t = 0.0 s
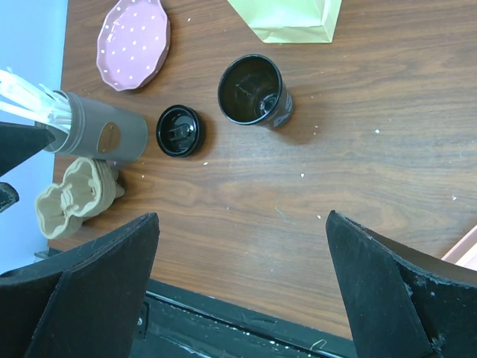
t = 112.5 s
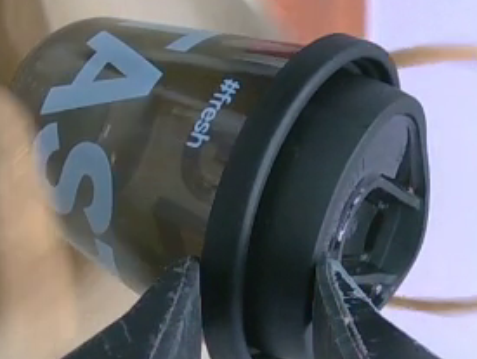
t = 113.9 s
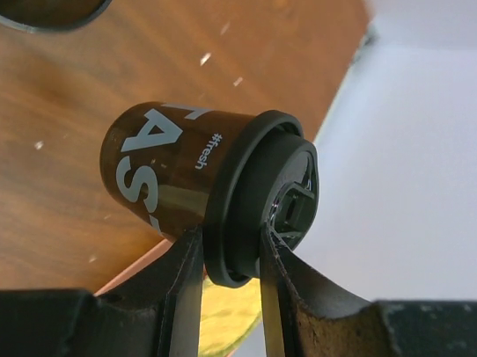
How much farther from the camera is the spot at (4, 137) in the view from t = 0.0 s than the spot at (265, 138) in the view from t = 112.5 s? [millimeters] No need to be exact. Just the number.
97
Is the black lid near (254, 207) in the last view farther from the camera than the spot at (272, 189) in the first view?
No
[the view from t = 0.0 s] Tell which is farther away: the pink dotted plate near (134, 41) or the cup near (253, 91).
pink dotted plate
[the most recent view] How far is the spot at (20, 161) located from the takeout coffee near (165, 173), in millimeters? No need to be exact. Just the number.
162
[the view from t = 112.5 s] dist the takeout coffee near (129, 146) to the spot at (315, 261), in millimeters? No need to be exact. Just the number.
56
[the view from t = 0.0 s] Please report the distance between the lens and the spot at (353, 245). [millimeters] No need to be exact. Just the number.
113
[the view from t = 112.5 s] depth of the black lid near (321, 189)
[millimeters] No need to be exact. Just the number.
136
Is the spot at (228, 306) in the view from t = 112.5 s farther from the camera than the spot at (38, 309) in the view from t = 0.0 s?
Yes
